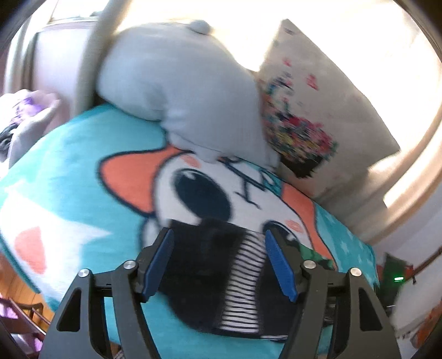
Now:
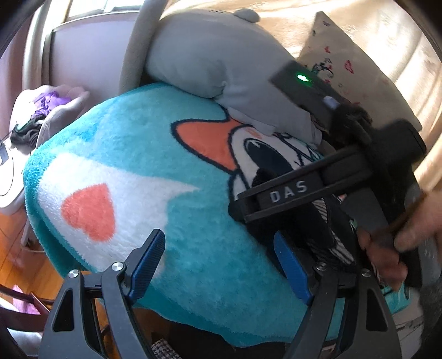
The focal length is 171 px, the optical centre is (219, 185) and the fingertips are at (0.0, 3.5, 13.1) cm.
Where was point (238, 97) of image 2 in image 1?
[178, 122]
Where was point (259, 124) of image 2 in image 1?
[200, 150]
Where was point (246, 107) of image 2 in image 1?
[186, 131]
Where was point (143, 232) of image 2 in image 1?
[64, 271]
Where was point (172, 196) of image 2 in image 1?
[86, 240]
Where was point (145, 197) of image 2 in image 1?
[65, 240]
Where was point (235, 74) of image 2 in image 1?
[174, 97]
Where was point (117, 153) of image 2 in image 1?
[50, 195]
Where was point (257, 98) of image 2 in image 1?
[197, 123]
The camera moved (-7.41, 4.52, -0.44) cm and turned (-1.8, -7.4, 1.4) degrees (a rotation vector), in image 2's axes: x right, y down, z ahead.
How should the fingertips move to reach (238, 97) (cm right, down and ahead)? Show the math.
In image 1: (178, 122)
Lens distortion: too large to triangulate
Estimated depth: about 28.6 cm
Right of the camera: about 3.6 cm
Down from the camera: about -16.3 cm
Offset = (right, down, depth) - fingertips = (3.6, -16.3, 28.6) - (0.0, 3.5, 13.1) = (3.6, -19.8, 15.5) cm
Between the fingers? no
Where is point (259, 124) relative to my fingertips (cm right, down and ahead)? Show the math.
In image 1: (200, 150)
Lens distortion: too large to triangulate
Estimated depth: about 31.5 cm
Right of the camera: about 7.8 cm
Down from the camera: about -11.9 cm
Offset = (right, down, depth) - fingertips = (7.8, -11.9, 31.5) - (0.0, 3.5, 13.1) = (7.8, -15.4, 18.4) cm
Between the fingers? no
